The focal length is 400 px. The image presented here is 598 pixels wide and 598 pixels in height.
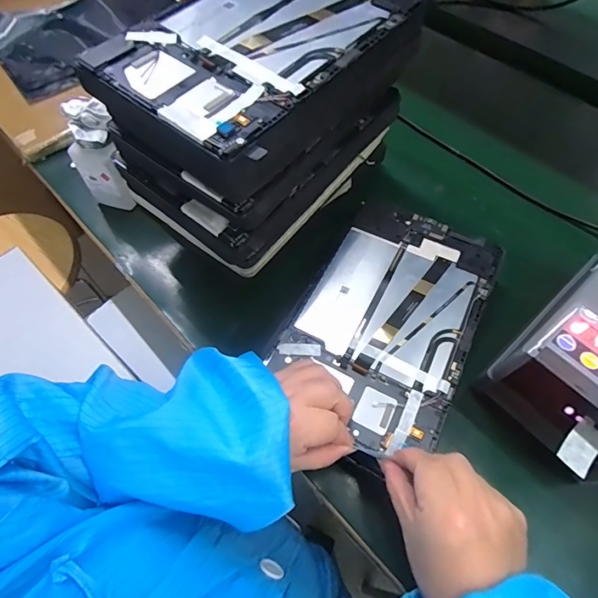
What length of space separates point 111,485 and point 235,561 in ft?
0.356

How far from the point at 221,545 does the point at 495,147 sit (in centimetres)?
67.3

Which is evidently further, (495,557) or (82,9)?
(82,9)

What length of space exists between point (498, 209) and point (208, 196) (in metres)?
0.374

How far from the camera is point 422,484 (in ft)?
0.812

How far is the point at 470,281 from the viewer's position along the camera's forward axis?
0.378m

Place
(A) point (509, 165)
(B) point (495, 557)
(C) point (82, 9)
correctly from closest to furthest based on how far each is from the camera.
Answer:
(B) point (495, 557)
(A) point (509, 165)
(C) point (82, 9)

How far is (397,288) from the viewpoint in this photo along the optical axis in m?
0.377

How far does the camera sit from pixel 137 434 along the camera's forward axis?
0.241m

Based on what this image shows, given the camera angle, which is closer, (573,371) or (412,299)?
(573,371)

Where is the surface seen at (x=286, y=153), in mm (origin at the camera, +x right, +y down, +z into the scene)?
(-9, -105, 288)

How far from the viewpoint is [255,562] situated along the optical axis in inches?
11.96

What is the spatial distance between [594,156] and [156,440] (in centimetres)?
122.3

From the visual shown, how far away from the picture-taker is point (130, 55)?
0.281 metres

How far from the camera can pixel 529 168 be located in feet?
2.111

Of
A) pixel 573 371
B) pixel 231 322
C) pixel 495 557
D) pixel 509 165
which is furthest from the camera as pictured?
pixel 509 165

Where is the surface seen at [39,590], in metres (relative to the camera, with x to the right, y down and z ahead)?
(-0.118, 0.132, 0.182)

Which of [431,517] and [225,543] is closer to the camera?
[431,517]

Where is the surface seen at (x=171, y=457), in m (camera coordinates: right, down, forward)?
(-0.077, 0.096, 0.242)

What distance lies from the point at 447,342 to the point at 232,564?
0.788ft

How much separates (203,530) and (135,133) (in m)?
0.313

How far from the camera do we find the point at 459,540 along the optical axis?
0.748ft

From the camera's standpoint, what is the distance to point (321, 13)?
31.1 cm
